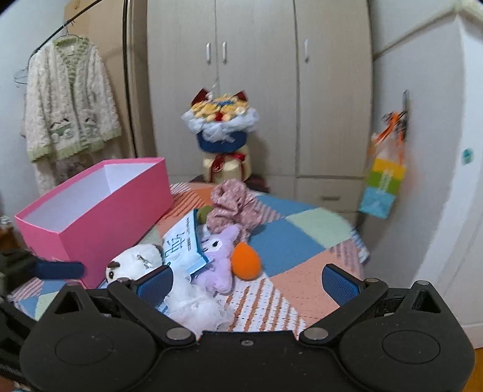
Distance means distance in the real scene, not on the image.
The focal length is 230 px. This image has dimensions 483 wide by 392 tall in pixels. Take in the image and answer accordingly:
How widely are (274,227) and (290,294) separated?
0.529ft

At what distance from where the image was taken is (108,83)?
1013mm

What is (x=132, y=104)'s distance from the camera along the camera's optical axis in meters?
1.147

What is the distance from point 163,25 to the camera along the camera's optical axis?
0.844 meters

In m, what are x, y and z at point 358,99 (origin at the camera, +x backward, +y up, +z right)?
(-0.886, 0.447, 0.522)

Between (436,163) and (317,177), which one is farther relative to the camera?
(317,177)

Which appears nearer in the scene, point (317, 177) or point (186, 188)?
point (186, 188)

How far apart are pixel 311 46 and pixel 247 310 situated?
1017mm

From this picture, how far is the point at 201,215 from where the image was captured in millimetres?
392

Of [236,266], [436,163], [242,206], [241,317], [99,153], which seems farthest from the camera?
[99,153]

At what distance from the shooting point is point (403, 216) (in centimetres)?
60.6

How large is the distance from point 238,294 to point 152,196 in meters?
0.257

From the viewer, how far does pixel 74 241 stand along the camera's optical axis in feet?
0.811

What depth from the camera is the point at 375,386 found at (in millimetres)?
30

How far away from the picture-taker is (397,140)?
608 mm

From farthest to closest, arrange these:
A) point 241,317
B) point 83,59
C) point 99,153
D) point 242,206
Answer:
point 99,153, point 83,59, point 242,206, point 241,317

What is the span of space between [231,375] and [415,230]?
2.248 feet

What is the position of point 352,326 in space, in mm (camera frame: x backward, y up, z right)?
(-58, -40, 34)

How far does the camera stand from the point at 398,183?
0.573m

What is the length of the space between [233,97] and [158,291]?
82.4 cm

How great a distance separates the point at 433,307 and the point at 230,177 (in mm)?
867

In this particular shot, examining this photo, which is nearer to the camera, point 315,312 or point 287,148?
point 315,312

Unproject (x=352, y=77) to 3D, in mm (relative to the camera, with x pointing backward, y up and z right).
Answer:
(-848, 541, 484)
